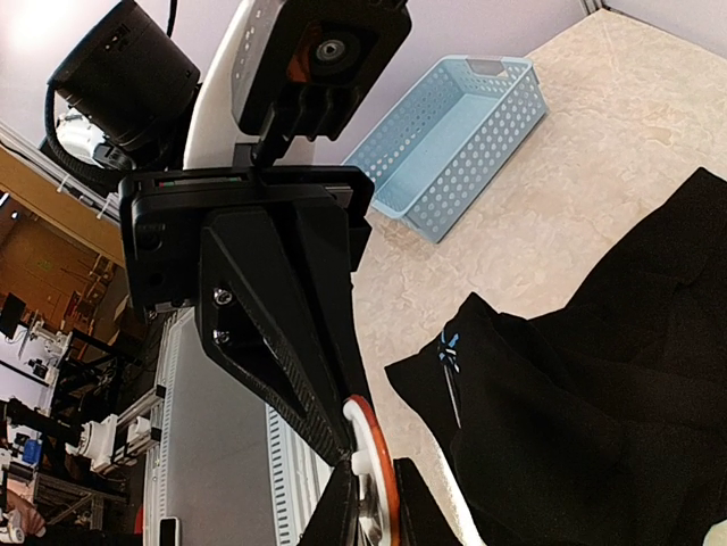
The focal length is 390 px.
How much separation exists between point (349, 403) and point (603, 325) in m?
0.297

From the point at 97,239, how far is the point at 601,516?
5.672 feet

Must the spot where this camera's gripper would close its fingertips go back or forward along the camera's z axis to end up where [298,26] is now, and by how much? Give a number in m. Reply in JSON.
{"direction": "back", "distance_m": 0.022}

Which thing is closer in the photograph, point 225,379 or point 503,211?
point 503,211

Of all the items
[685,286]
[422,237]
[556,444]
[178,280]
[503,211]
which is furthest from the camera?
[422,237]

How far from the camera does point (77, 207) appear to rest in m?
1.254

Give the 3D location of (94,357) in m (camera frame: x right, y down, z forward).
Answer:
(-2.646, 0.813, 3.072)

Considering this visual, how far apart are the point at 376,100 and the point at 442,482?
0.613m

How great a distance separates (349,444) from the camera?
96mm

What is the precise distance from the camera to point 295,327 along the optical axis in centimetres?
10.5

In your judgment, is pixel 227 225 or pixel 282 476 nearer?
pixel 227 225

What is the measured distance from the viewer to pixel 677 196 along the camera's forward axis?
304 millimetres

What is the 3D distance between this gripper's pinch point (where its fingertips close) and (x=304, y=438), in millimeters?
26

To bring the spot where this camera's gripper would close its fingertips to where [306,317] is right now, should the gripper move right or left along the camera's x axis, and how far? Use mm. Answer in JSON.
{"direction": "left", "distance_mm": 18}

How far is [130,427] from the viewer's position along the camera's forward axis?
0.838 m

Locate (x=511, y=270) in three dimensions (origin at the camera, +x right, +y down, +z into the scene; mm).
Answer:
(162, -4, 413)

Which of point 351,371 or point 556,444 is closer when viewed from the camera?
point 351,371

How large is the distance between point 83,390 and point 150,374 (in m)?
0.794

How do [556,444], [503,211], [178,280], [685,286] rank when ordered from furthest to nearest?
[503,211], [685,286], [556,444], [178,280]

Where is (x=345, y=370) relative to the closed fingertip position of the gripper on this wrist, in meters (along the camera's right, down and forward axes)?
(-0.007, -0.026, 0.010)

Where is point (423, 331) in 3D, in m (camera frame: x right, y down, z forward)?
(0.067, 0.067, 0.450)

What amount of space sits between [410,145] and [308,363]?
59.6 cm

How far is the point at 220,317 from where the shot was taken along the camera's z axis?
0.413 ft

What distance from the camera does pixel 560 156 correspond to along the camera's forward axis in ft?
1.443

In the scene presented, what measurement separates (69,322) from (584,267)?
17.514 feet

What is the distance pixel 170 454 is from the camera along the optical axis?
0.660 meters

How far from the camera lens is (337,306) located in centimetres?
11.3
